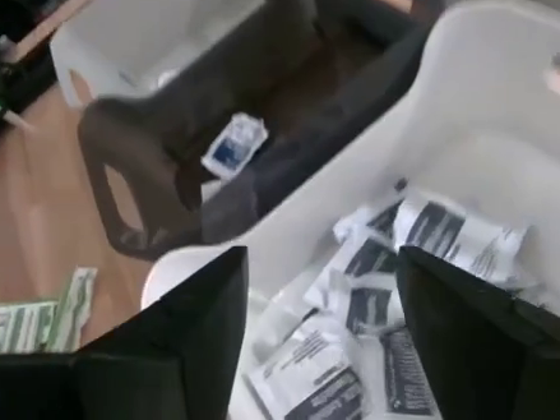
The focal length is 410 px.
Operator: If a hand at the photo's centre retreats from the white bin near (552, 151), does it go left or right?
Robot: Left.
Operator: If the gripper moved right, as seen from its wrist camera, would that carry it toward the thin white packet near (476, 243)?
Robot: Yes.
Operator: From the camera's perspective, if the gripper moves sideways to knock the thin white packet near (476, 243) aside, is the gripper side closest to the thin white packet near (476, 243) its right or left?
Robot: Right.
